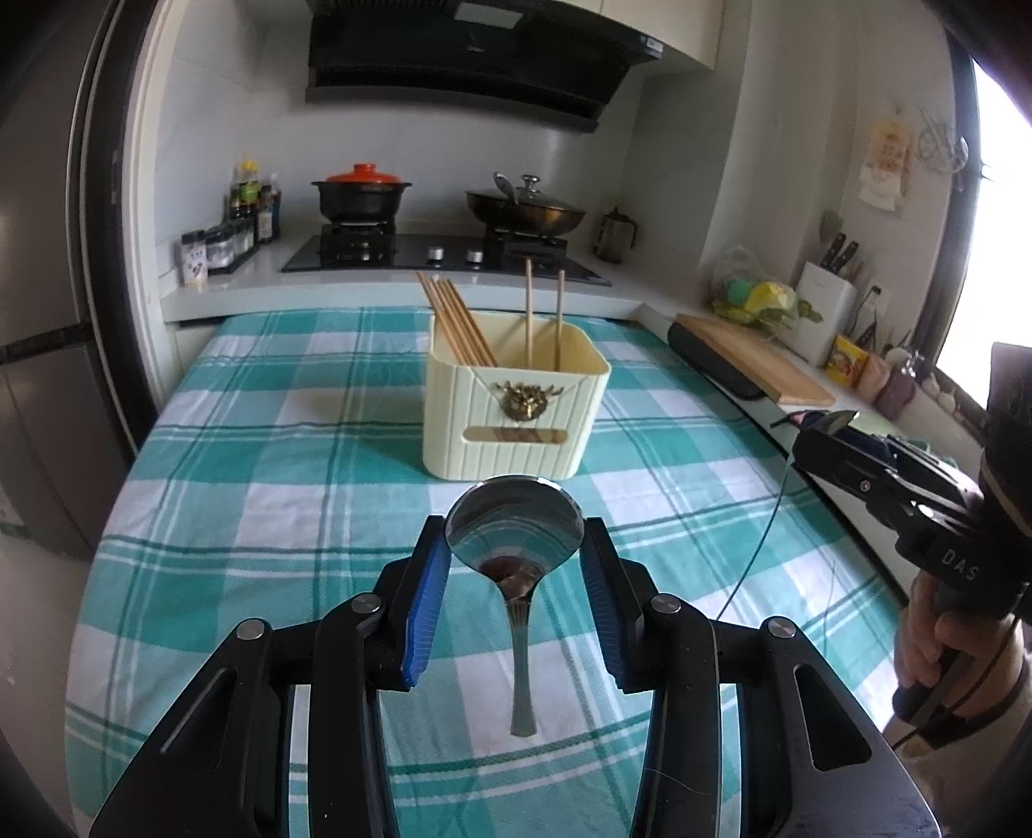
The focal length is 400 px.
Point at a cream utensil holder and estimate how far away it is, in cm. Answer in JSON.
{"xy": [471, 440], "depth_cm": 35.7}
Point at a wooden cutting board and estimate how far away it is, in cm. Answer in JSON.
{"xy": [761, 361], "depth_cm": 62.7}
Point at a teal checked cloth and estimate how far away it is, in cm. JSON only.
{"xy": [277, 481], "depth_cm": 33.1}
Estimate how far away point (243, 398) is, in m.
0.422
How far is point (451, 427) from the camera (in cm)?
34.3
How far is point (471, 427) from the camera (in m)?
0.348
